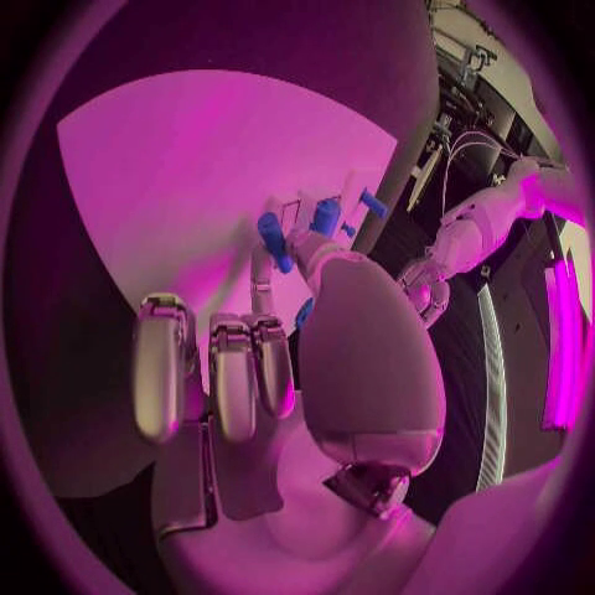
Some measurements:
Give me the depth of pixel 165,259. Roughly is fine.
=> Close to 8 centimetres.
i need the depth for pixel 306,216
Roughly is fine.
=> About 14 centimetres from the camera.
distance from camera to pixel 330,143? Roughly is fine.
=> It's 12 centimetres away.
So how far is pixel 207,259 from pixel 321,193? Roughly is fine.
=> approx 10 centimetres
